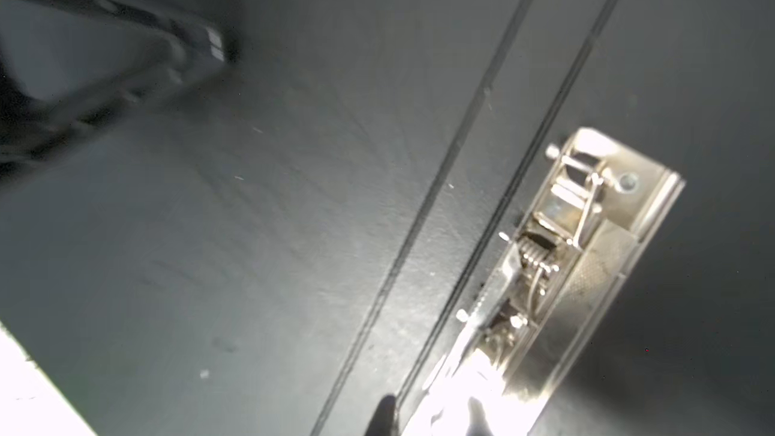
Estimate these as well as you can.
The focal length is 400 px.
How much farther forward along the approach axis is the metal clip at (606, 196) than the fingertips? -> Something like 0.029 m.
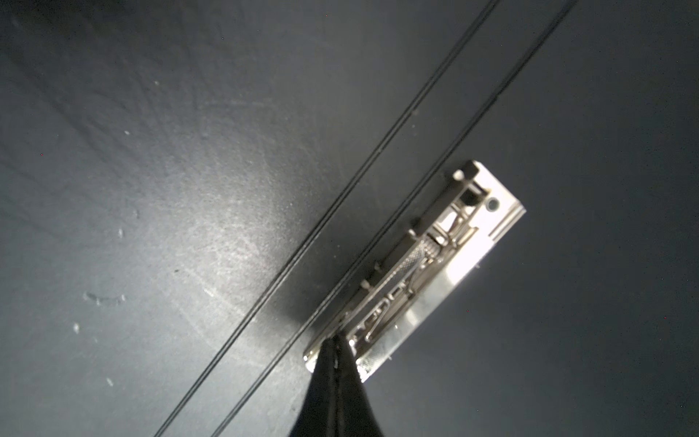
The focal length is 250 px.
How much farther forward along the approach axis is the metal clip at (477, 210) than the fingertips? -> Something like 0.017 m.
